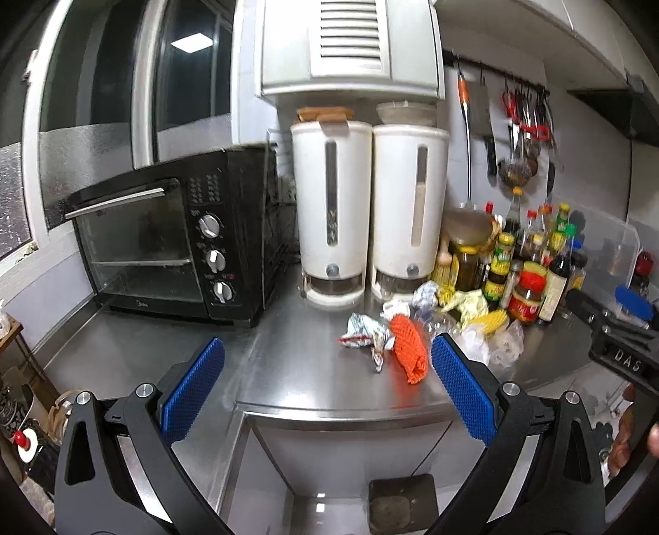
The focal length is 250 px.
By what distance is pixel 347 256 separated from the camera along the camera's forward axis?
0.512m

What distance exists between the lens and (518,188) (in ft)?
1.624

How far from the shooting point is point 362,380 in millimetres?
365

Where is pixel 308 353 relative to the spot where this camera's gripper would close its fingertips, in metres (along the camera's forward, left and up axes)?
(0.295, 0.032, -0.112)

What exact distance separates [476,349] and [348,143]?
406 millimetres

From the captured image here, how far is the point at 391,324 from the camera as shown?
17.61 inches

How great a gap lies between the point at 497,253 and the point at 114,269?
91.1 cm

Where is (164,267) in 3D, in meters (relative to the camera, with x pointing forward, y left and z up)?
(0.448, 0.340, 0.005)

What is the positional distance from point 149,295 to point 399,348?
54.6 cm

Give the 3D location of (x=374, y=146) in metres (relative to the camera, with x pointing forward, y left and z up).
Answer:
(0.462, -0.096, 0.251)

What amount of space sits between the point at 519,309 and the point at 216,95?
3.424 ft

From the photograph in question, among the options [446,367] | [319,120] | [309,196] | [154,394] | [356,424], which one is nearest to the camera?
[154,394]

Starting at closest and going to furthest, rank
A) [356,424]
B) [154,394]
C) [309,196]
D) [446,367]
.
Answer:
[154,394], [446,367], [356,424], [309,196]

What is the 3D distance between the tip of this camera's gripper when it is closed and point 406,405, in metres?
0.267

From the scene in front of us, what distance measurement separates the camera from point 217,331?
0.472 meters

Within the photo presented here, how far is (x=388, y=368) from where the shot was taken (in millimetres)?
385

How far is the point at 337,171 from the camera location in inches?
16.87

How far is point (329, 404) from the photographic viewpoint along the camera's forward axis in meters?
0.323

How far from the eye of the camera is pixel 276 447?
0.406 meters

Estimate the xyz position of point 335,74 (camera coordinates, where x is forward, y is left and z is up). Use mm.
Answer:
(416, -19, 414)

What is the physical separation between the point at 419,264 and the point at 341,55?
0.488 m

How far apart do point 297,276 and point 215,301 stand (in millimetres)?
282

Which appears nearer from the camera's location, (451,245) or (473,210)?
(473,210)

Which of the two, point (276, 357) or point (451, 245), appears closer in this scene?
point (276, 357)

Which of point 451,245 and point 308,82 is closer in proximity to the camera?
point 308,82

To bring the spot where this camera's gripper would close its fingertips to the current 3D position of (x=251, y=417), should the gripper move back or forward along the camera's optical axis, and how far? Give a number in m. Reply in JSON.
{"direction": "forward", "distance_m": 0.173}

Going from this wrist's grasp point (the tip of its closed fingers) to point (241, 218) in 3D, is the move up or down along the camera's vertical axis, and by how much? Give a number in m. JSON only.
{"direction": "up", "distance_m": 0.123}
